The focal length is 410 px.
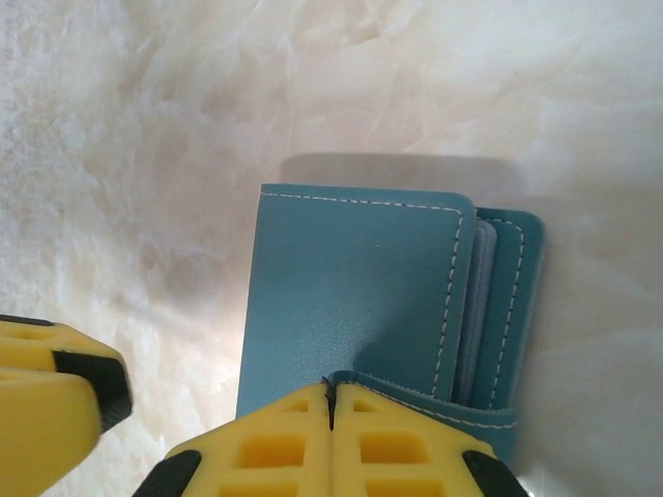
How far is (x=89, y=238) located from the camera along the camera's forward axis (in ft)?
0.802

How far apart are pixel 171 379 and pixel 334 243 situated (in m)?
0.123

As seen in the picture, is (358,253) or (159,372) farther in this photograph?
(159,372)

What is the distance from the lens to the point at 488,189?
96 millimetres

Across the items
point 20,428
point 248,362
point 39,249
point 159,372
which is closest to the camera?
point 20,428

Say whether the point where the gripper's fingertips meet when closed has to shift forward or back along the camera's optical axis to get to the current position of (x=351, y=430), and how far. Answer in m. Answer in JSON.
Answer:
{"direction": "back", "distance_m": 0.024}

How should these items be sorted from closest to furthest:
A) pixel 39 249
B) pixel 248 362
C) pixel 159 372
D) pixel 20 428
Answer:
pixel 20 428
pixel 248 362
pixel 159 372
pixel 39 249

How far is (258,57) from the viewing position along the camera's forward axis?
0.485ft

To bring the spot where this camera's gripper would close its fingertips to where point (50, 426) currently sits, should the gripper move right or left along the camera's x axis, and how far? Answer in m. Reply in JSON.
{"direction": "left", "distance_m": 0.051}

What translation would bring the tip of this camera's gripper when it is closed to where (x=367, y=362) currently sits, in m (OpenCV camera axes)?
(0.008, -0.009, 0.006)

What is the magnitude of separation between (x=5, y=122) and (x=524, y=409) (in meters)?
0.457

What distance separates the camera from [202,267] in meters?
0.170

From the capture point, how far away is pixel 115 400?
0.313 feet

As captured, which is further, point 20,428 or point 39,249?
point 39,249

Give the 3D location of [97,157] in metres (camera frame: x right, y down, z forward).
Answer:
(-0.137, -0.056, 0.237)

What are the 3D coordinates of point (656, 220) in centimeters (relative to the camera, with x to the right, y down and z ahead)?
(6.2, -0.6, 7.7)

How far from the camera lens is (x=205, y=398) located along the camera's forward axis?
168 millimetres

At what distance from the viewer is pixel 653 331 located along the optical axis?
0.077 meters

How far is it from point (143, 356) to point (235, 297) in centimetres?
8.1

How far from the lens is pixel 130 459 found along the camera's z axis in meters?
0.211

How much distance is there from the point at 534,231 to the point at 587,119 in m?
0.025

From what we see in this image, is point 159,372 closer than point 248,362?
No

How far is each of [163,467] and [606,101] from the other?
0.104m

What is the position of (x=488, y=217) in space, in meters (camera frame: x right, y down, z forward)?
(0.036, -0.008, 0.093)

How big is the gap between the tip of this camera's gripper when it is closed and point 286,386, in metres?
0.026

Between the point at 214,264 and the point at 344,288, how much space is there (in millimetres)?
79

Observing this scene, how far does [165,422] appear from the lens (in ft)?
0.619
